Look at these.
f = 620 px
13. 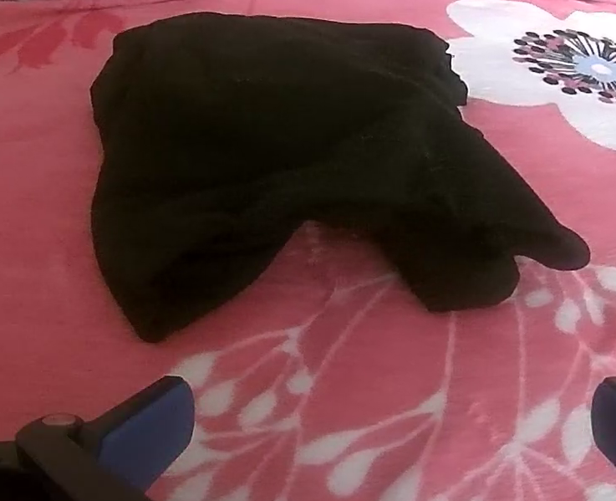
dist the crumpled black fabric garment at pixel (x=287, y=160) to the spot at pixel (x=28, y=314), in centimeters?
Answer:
I get 11.2 cm.
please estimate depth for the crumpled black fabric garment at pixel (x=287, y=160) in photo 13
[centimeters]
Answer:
The depth is 22.1 cm.
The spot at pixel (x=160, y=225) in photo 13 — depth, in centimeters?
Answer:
It's roughly 22.8 cm from the lens.
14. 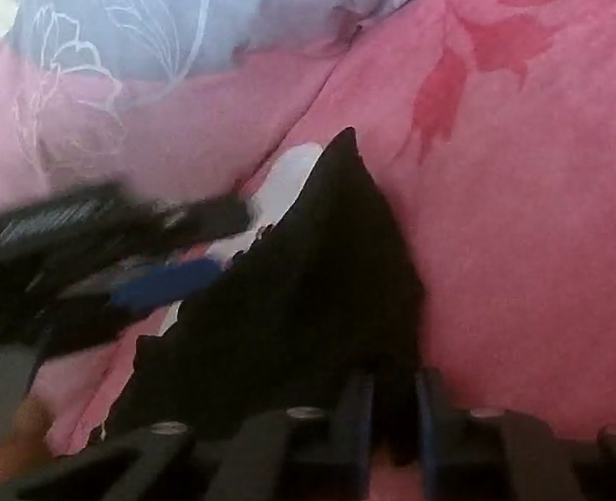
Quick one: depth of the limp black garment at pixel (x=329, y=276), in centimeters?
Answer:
Approximately 22.5 cm.
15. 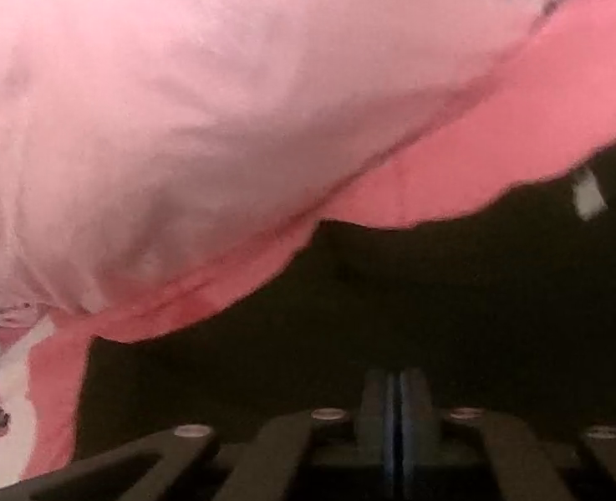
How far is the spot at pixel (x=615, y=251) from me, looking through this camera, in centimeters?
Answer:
Approximately 17.1 cm.
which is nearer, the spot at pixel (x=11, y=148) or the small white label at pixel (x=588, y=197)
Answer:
It looks like the small white label at pixel (x=588, y=197) is nearer.
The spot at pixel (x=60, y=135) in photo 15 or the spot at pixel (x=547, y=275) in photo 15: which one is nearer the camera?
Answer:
Pretty sure it's the spot at pixel (x=547, y=275) in photo 15.
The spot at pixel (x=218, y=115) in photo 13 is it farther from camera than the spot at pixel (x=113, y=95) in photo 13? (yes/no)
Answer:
no
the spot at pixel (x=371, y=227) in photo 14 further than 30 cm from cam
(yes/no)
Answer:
no
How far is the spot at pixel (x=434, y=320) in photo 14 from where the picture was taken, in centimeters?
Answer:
Approximately 19.1 cm.
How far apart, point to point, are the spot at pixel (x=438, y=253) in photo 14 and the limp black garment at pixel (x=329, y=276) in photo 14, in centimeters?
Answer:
roughly 4.1 cm
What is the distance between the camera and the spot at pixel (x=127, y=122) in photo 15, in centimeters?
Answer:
Looks like 25.2 cm.
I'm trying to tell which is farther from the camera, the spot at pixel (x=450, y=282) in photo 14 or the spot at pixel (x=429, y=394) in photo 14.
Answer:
That would be the spot at pixel (x=450, y=282) in photo 14.
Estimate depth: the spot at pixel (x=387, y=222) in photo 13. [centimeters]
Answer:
22.0 cm, roughly.
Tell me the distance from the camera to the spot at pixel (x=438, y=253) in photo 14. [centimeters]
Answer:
Roughly 20.9 cm from the viewpoint.
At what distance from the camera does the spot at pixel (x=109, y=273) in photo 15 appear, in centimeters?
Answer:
30.0 cm.
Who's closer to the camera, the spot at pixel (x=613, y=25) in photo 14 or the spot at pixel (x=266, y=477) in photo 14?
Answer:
The spot at pixel (x=266, y=477) in photo 14 sits closer.
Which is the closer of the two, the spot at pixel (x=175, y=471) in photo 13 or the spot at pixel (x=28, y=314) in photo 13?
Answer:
the spot at pixel (x=175, y=471) in photo 13
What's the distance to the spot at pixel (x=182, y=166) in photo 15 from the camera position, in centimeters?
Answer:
The camera is 25.8 cm from the spot at pixel (x=182, y=166) in photo 15.
